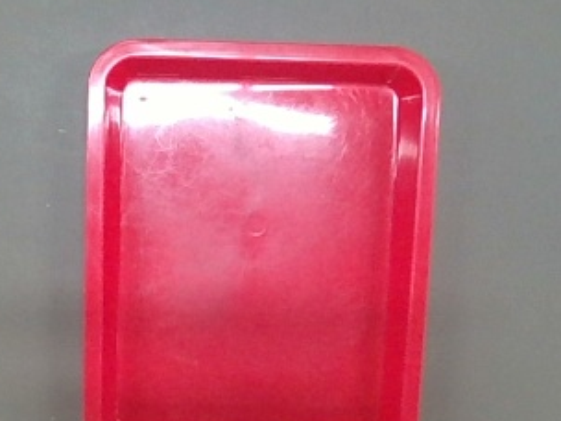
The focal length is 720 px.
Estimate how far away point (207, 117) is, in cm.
56.1
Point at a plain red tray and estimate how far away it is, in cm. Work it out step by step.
Position in the image: (262, 172)
Edge pixels: (86, 253), (428, 262)
Span in pixels = √((428 - 86)² + (262 - 253)²) = 342 px
True span ≈ 26.5 cm
Distance from the camera = focal length × true span / span in pixels = 720 × 26.5 / 342 = 55.8 cm
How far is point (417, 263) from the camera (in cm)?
55.8
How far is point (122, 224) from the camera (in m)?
0.57
